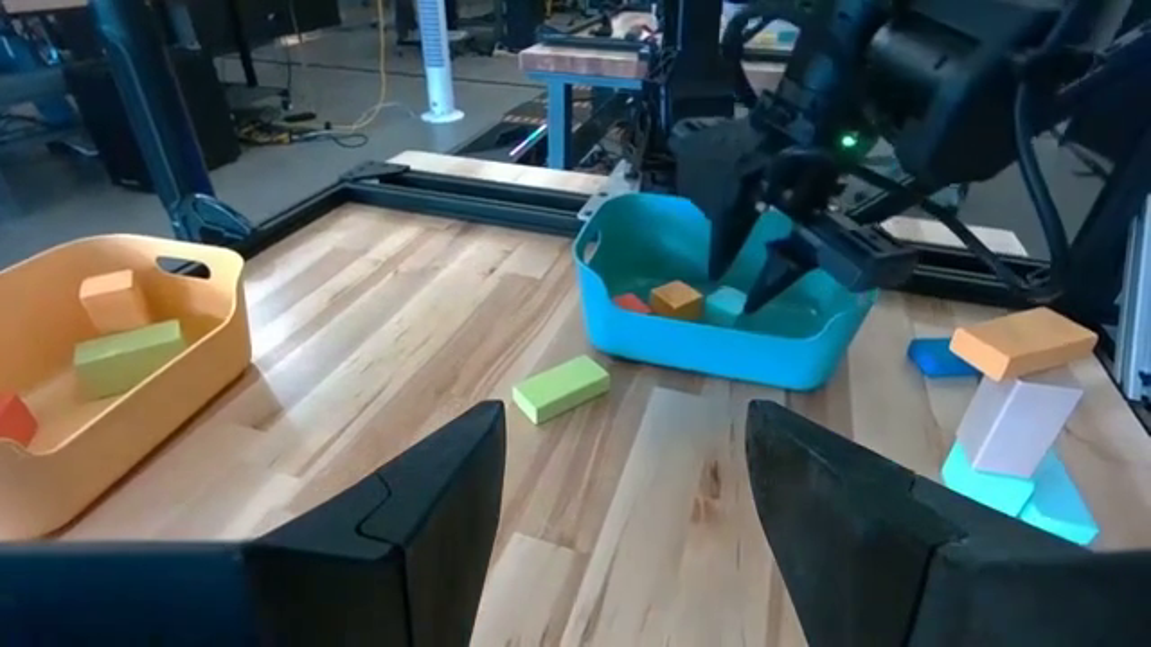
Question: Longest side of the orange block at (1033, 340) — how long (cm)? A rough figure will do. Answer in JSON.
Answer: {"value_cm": 6}

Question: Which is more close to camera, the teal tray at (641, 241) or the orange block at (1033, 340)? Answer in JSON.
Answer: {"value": "orange block"}

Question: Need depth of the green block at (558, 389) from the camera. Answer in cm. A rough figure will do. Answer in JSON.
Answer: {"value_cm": 39}

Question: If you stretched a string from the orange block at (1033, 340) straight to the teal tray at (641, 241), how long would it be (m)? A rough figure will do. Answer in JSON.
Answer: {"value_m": 0.29}

